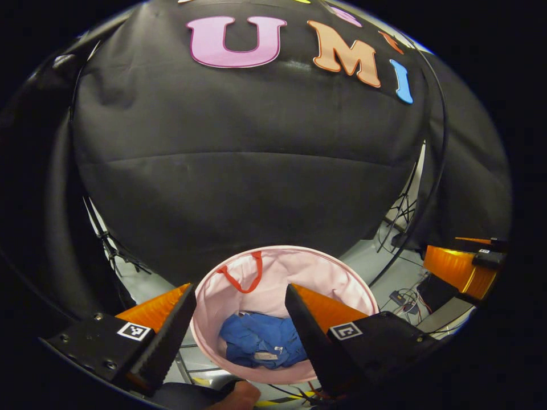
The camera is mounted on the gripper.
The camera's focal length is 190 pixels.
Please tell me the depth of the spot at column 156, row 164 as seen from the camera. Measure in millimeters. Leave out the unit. 398
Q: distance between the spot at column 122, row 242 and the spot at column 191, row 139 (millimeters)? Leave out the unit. 469
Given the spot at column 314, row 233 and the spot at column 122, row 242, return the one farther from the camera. spot at column 314, row 233
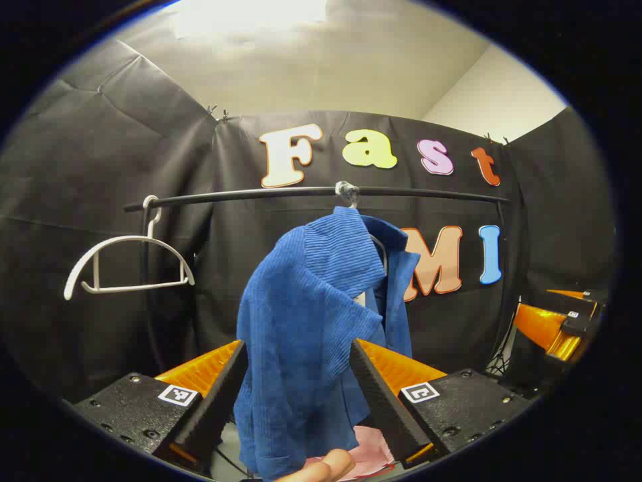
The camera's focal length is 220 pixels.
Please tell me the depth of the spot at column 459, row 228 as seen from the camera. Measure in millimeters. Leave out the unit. 738
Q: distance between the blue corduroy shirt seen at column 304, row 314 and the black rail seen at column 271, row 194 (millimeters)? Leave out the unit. 220
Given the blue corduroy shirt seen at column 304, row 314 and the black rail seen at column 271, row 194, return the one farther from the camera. black rail
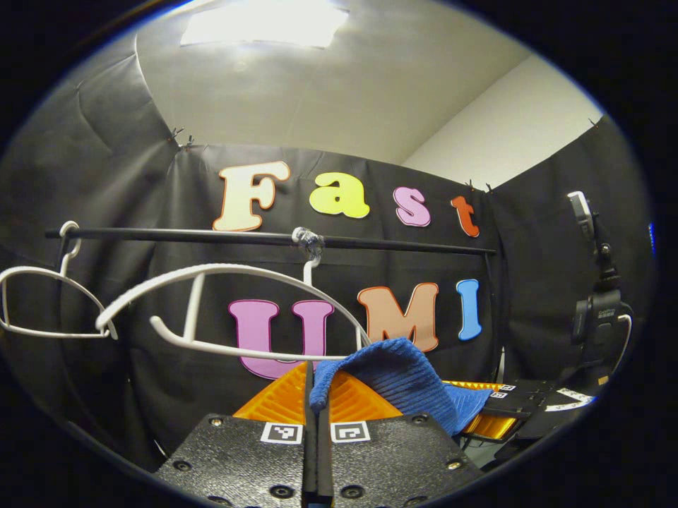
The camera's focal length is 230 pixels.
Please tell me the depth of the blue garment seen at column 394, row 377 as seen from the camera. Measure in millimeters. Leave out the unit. 124
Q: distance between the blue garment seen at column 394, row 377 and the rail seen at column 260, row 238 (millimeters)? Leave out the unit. 221
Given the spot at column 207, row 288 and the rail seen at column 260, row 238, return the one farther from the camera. spot at column 207, row 288
